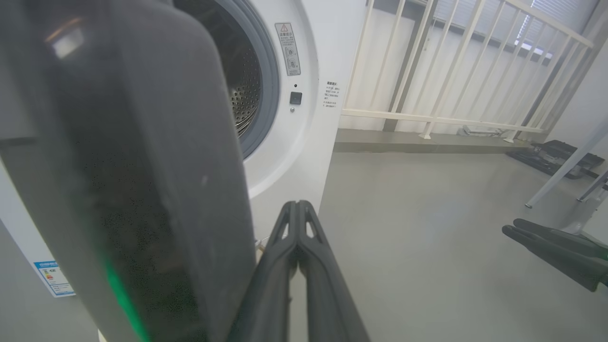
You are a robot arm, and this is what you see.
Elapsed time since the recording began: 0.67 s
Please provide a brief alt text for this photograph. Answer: A gripper's dark jaws point towards a white front-loading laundry machine in a room with a grey floor.
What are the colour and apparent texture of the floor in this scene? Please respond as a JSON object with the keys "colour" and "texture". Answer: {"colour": "grey", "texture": "smooth"}
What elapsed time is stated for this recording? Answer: The stated elapsed time is 0.67 s.
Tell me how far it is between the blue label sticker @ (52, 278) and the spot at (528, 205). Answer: 1.80 m
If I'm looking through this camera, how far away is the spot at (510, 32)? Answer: 1.39 m
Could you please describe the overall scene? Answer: A white front-loading laundry machine with a metal drum stands on the left, partly hidden by a large dark grey object close to the camera. Dark gripper jaws extend from the bottom of the view over a smooth grey floor. A white railing runs along the background, and another dark, pronged object appears at the right edge.
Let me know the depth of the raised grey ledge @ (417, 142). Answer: 1.61 m
